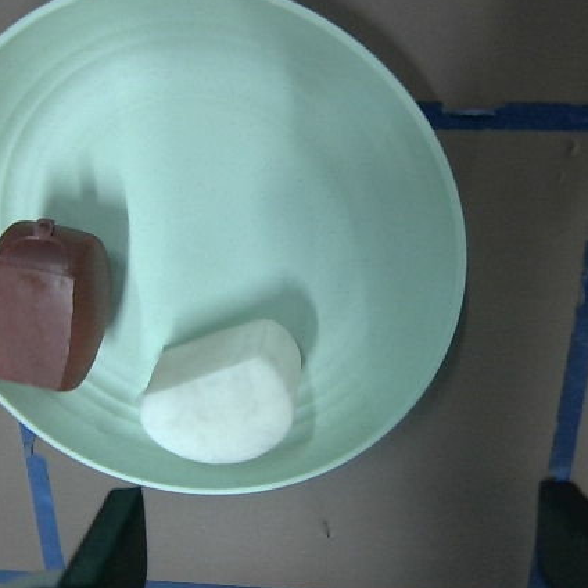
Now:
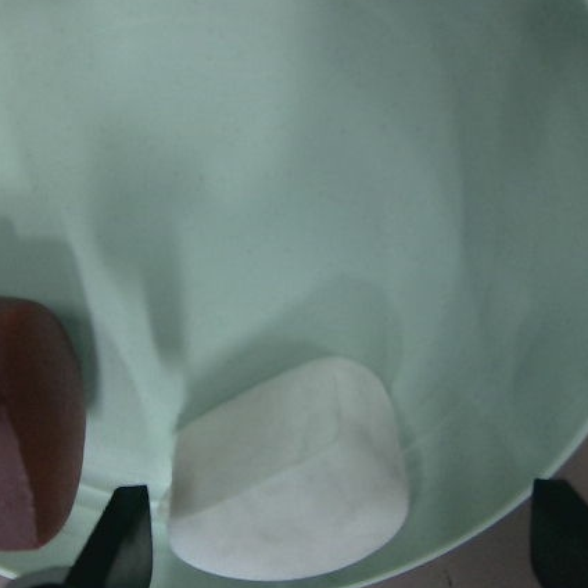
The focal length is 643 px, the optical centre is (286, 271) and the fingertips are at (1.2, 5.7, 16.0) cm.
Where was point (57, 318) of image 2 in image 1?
[108, 257]
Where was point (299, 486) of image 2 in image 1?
[227, 382]
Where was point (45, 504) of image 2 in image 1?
[73, 361]
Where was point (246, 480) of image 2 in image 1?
[196, 375]
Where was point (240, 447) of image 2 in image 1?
[198, 359]
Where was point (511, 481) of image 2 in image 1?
[369, 430]
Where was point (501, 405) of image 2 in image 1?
[372, 381]
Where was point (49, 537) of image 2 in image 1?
[67, 387]
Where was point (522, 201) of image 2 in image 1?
[398, 245]
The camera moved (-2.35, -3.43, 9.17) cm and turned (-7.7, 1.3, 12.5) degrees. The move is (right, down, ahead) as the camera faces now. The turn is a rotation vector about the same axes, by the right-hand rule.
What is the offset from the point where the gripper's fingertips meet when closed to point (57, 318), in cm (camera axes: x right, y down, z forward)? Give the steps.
In image 1: (108, 257)
Lens distortion: small
With the camera's turn undone = (108, 257) rotated by (7.7, -1.3, -12.5) degrees = (83, 211)
Disparity in y = 211 − 318 = -107 px
Pixels from centre = 211 − 271 = -60 px
Depth = (focal length × move down − pixels from centre × move ahead) / disparity = (643 × (-3.43) − (-60) × 9.17) / (-107) = (-2205.49 − (-550.2)) / (-107) = -1655.29 / (-107) = 15.5 cm
Right of the camera = (x − centre x) × depth / focal length = (57 − 286) × 15.5 / 643 = -5.5 cm
Down from the camera = (y − centre y) × depth / focal length = (318 − 271) × 15.5 / 643 = 1.1 cm
From the fingertips = (right, down, depth) − fingertips = (-5.5, 1.1, 15.5) − (1.2, 5.7, 16.0) = (-6.7, -4.6, -0.5) cm
Between the fingers? no
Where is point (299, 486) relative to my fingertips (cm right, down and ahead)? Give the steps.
In image 1: (227, 382)
Lens distortion: small
With the camera's turn undone = (227, 382) rotated by (7.7, -1.3, -12.5) degrees = (229, 307)
Disparity in y = 307 − 486 = -179 px
Pixels from centre = 307 − 271 = 36 px
Depth = (focal length × move down − pixels from centre × move ahead) / disparity = (643 × (-3.43) − 36 × 9.17) / (-179) = (-2205.49 − 330.12) / (-179) = -2535.61 / (-179) = 14.2 cm
Right of the camera = (x − centre x) × depth / focal length = (299 − 286) × 14.2 / 643 = 0.3 cm
Down from the camera = (y − centre y) × depth / focal length = (486 − 271) × 14.2 / 643 = 4.7 cm
From the fingertips = (right, down, depth) − fingertips = (0.3, 4.7, 14.2) − (1.2, 5.7, 16.0) = (-0.9, -1.0, -1.8) cm
Between the fingers? maybe
